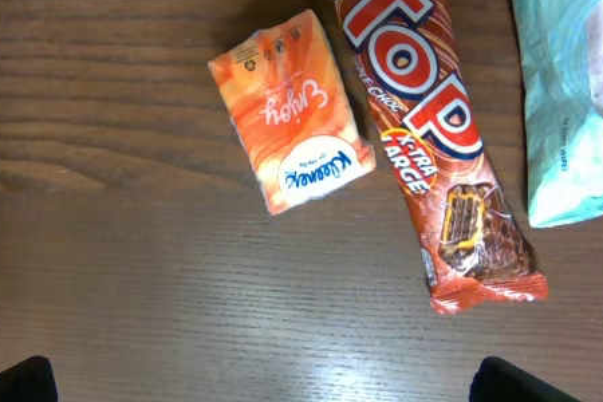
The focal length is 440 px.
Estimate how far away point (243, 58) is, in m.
0.186
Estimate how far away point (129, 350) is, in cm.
25.0
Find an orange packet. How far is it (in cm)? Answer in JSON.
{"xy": [275, 74], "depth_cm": 18.3}
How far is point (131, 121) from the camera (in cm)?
22.4
